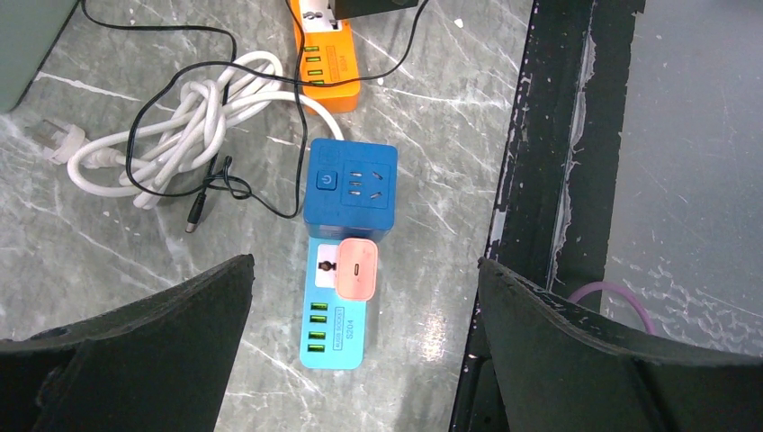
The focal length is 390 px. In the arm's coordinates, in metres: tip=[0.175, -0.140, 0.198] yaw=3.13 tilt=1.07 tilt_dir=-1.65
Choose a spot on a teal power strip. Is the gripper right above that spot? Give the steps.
Teal power strip: pixel (332, 314)
Going straight down, the gripper lands at: (349, 274)
Offset right in the picture ≈ -0.011 m
Offset up in the picture ≈ -0.029 m
Picture right, in the arm's axes = (cos(yaw), sin(yaw)) = (cos(3.13), sin(3.13)) = (-1.000, 0.012)
Picture up, in the arm's axes = (-sin(yaw), cos(yaw)) = (-0.012, -1.000)
Move = offset right * picture right + offset up * picture up = -0.011 * (-1.000, 0.012) + (-0.029) * (-0.012, -1.000) = (0.011, 0.029) m
New position = tip + move = (0.175, -0.140) + (0.011, 0.029) = (0.186, -0.111) m
Distance to move = sqrt(0.011^2 + 0.029^2) = 0.031 m
Lined up (within 0.02 m)? 0.031 >= 0.02, so no
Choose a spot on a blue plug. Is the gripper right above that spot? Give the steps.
Blue plug: pixel (354, 166)
Going straight down, the gripper lands at: (349, 274)
Offset right in the picture ≈ 0.000 m
Offset up in the picture ≈ 0.070 m
Picture right, in the arm's axes = (cos(yaw), sin(yaw)) = (cos(3.13), sin(3.13)) = (-1.000, 0.012)
Picture up, in the arm's axes = (-sin(yaw), cos(yaw)) = (-0.012, -1.000)
Move = offset right * picture right + offset up * picture up = 0.000 * (-1.000, 0.012) + 0.070 * (-0.012, -1.000) = (-0.001, -0.070) m
New position = tip + move = (0.175, -0.140) + (-0.001, -0.070) = (0.174, -0.210) m
Distance to move = sqrt((-0.001)^2 + (-0.070)^2) = 0.070 m
Lined up (within 0.02 m)? 0.070 >= 0.02, so no
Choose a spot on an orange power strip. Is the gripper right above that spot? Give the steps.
Orange power strip: pixel (329, 60)
Going straight down, the gripper lands at: (349, 274)
Offset right in the picture ≈ -0.020 m
Offset up in the picture ≈ 0.183 m
Picture right, in the arm's axes = (cos(yaw), sin(yaw)) = (cos(3.13), sin(3.13)) = (-1.000, 0.012)
Picture up, in the arm's axes = (-sin(yaw), cos(yaw)) = (-0.012, -1.000)
Move = offset right * picture right + offset up * picture up = -0.020 * (-1.000, 0.012) + 0.183 * (-0.012, -1.000) = (0.018, -0.183) m
New position = tip + move = (0.175, -0.140) + (0.018, -0.183) = (0.193, -0.323) m
Distance to move = sqrt(0.018^2 + (-0.183)^2) = 0.184 m
Lined up (within 0.02 m)? 0.184 >= 0.02, so no
